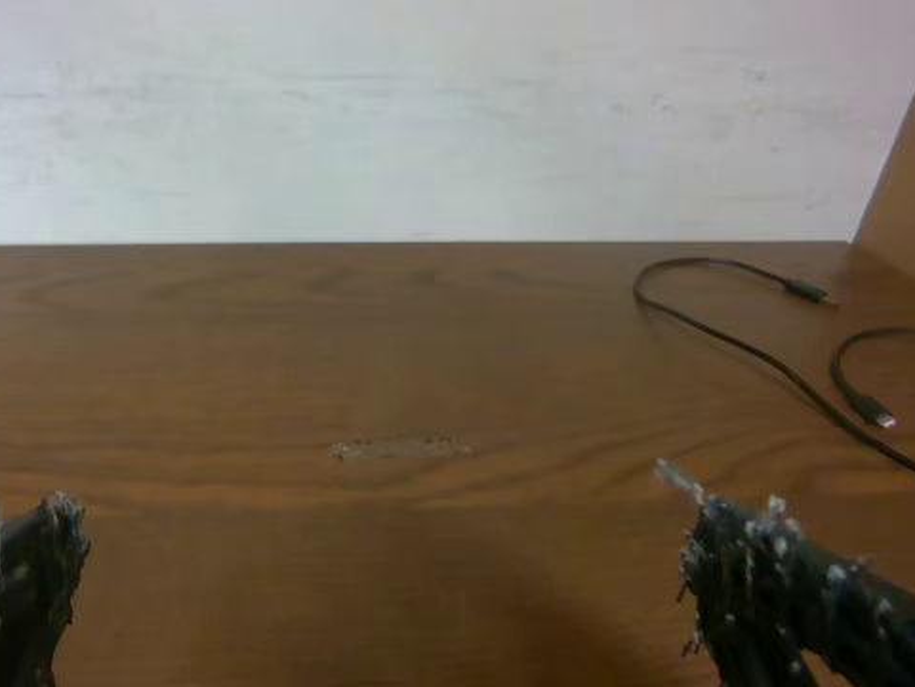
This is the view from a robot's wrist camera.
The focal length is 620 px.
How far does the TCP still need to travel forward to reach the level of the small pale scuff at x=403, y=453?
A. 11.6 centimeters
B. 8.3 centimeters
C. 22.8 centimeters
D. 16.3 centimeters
C
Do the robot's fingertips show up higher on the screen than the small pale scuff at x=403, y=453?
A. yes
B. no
B
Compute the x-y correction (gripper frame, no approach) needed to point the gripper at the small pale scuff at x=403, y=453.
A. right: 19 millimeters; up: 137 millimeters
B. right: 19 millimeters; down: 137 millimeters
B
